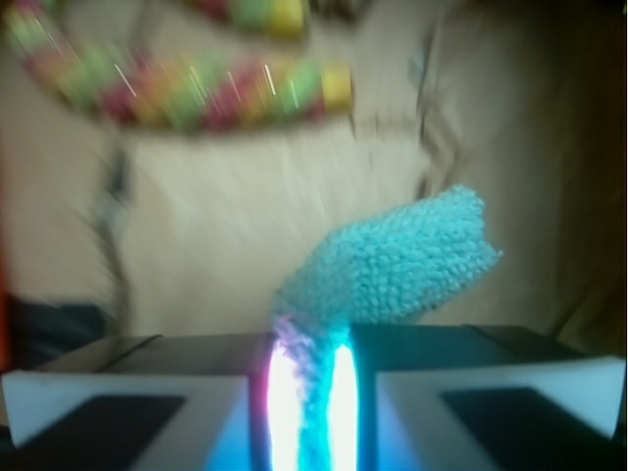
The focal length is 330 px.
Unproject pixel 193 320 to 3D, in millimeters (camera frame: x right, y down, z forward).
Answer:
(-35, 27, 108)

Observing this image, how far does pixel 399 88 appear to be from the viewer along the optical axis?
0.375ft

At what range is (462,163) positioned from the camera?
0.380 ft

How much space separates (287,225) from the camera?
0.363 feet

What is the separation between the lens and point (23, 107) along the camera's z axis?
0.349 ft

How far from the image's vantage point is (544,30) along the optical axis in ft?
0.368

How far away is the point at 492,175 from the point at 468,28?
56 millimetres

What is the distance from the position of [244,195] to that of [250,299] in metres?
0.035

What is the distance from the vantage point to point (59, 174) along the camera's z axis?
107 mm

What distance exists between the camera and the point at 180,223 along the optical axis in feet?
0.359

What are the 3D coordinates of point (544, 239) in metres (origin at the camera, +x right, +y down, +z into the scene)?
(0.092, 0.000, 0.116)

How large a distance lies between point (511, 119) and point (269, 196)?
0.096 m

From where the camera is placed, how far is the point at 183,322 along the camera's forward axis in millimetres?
107

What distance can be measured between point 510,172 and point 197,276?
0.119 meters

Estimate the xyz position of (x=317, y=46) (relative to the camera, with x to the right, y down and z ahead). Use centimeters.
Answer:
(0.7, -6.8, 11.1)

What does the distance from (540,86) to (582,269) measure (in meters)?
0.072

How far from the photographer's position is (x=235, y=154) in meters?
0.110
